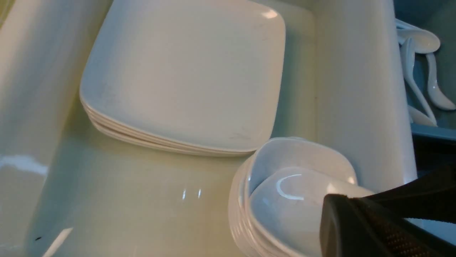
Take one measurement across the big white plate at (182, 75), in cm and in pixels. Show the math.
True size: about 23.8 cm
Edge pixels: (91, 53), (280, 83)
Size in the image = sqrt((280 - 91)^2 + (83 - 53)^2) = 191 px
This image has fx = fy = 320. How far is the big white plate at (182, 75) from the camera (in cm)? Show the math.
Distance from the camera = focal length * true size / size in the image = 320 * 23.8 / 191 = 39.9 cm
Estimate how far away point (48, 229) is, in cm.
34.7
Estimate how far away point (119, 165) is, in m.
0.391
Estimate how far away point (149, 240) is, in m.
0.367
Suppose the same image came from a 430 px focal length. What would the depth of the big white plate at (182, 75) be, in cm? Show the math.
Distance from the camera = focal length * true size / size in the image = 430 * 23.8 / 191 = 53.6 cm
